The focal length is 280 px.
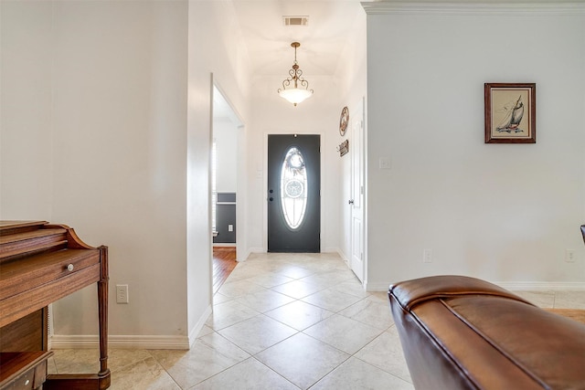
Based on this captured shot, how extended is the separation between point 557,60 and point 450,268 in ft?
7.68

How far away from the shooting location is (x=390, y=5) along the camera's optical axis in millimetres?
2764

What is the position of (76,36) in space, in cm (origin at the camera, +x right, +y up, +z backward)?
(-137, 101, -179)

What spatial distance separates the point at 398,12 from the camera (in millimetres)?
2793

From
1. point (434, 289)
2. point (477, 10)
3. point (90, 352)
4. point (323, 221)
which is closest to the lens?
point (434, 289)

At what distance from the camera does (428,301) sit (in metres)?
0.55

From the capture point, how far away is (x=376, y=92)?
110 inches

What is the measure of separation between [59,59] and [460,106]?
3.31 metres

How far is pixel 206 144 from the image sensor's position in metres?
2.22

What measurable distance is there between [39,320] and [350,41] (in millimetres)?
3852

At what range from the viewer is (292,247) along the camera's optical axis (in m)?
4.66

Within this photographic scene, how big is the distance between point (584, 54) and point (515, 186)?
59.1 inches

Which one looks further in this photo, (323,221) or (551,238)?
(323,221)

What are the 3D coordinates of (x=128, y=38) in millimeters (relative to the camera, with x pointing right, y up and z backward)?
(-1046, 996, -1797)

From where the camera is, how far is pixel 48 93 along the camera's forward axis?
5.82 ft

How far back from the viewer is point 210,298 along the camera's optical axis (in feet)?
7.76

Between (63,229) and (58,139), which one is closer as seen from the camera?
(63,229)

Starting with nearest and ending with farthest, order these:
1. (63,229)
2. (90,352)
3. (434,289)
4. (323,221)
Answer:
(434,289)
(63,229)
(90,352)
(323,221)

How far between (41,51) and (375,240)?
293cm

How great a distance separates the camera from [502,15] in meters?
2.82

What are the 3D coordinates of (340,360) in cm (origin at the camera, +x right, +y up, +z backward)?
(29, -99, -168)

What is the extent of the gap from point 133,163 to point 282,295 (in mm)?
1769
